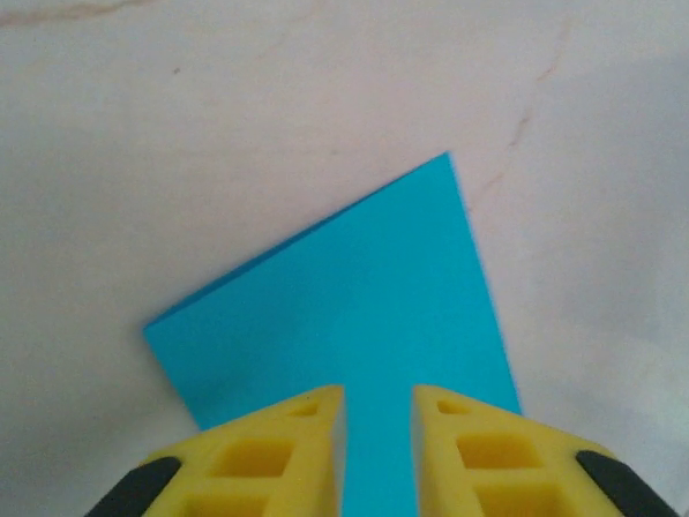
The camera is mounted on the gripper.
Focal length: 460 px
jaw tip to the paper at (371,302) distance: 38 millimeters
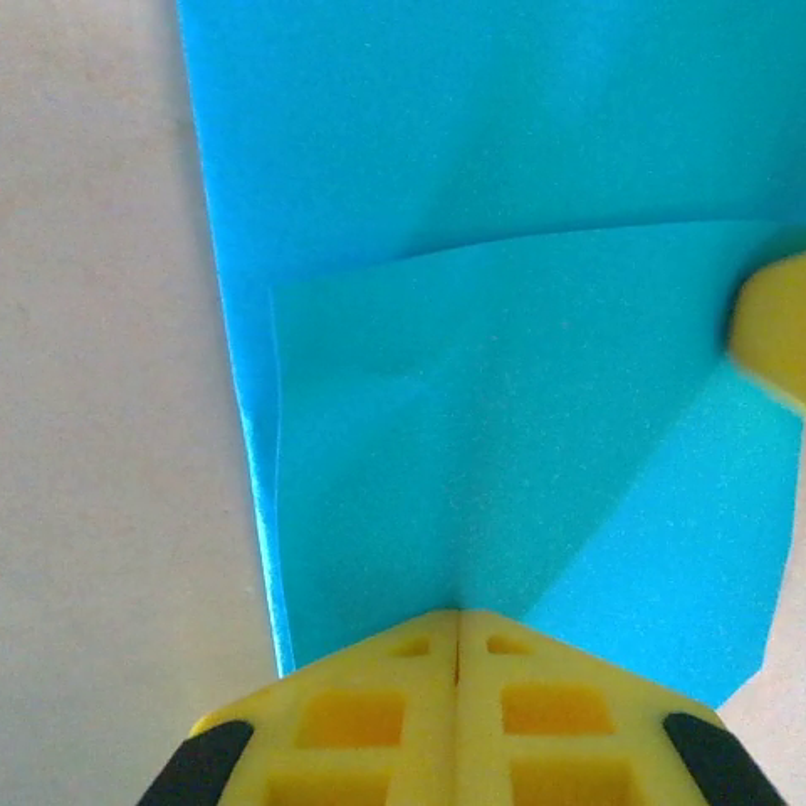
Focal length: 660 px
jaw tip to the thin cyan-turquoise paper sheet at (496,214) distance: 59 millimeters
